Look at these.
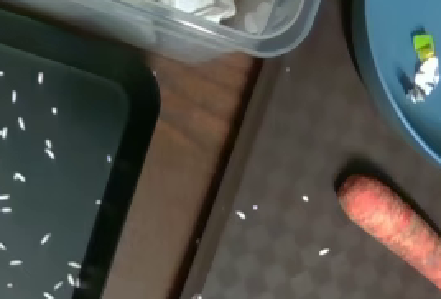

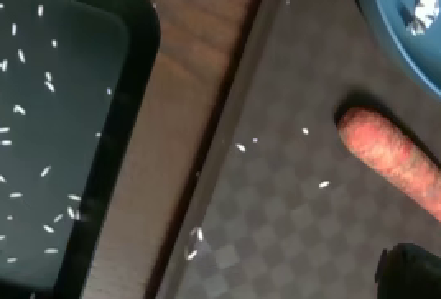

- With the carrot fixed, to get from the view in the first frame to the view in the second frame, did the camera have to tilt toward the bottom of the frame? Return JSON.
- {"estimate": "yes"}
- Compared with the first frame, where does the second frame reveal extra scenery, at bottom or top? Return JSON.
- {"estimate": "bottom"}
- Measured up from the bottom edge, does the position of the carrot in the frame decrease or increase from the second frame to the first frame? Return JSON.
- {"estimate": "decrease"}
